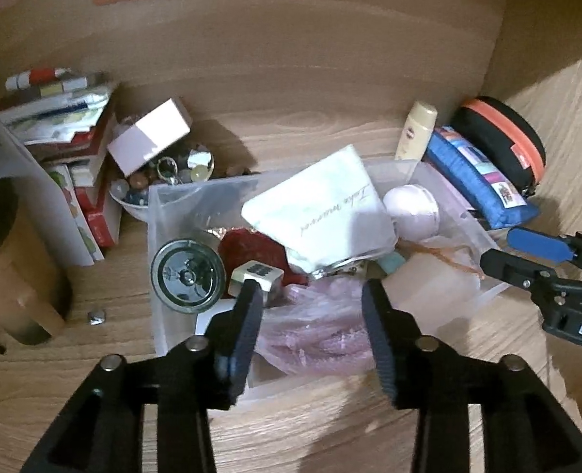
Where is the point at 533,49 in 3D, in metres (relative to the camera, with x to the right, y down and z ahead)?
(0.333, -0.255, 0.246)

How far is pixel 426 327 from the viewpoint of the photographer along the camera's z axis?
15.9 centimetres

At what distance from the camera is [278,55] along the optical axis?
268 mm

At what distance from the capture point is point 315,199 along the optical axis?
22.2cm

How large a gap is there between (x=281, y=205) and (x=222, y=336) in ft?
0.480

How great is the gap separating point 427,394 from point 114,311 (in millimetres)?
243

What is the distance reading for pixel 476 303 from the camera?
0.171m

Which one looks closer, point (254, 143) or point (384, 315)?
point (384, 315)

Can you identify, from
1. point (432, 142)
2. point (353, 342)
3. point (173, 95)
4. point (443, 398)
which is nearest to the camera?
point (443, 398)

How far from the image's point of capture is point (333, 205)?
0.730 feet

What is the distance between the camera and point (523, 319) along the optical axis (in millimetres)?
240

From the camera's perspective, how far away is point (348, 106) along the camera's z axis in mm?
341

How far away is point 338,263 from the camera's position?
0.733 ft

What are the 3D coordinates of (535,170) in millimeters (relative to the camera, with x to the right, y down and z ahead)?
(309, -78, 278)

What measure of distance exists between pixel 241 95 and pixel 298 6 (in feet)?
0.373

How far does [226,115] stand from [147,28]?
132 millimetres

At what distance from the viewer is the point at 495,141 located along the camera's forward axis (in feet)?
0.995

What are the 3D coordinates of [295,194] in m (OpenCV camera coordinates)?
(0.003, -0.032, 0.223)

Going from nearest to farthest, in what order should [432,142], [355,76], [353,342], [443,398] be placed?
[443,398] → [353,342] → [355,76] → [432,142]

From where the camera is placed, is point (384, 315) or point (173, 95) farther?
point (173, 95)

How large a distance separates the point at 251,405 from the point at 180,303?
0.096 m

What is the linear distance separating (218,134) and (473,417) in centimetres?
37.7

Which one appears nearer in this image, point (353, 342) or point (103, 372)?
point (103, 372)
